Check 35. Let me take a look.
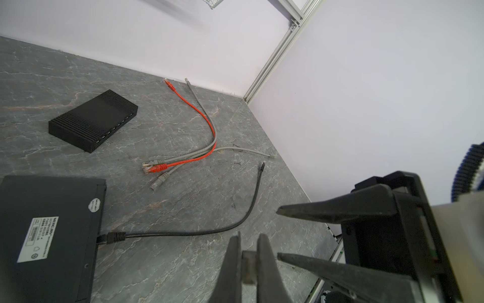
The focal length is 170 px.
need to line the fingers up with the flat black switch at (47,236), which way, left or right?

left

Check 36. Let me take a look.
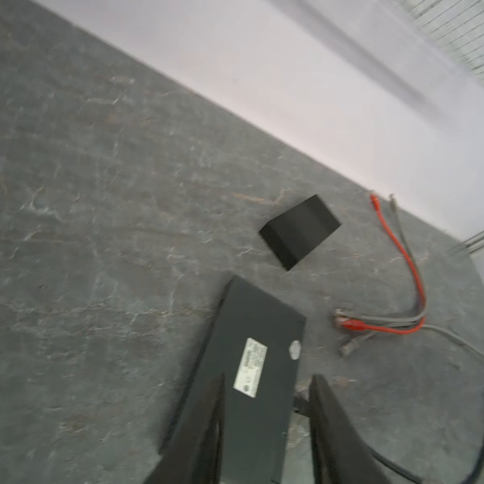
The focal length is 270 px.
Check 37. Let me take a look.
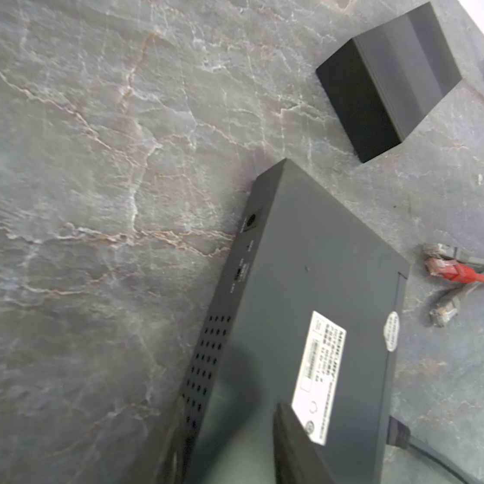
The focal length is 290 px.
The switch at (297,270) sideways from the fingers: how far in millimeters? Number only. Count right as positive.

33

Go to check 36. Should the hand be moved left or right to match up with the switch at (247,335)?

left

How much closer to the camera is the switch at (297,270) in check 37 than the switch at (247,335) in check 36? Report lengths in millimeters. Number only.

151

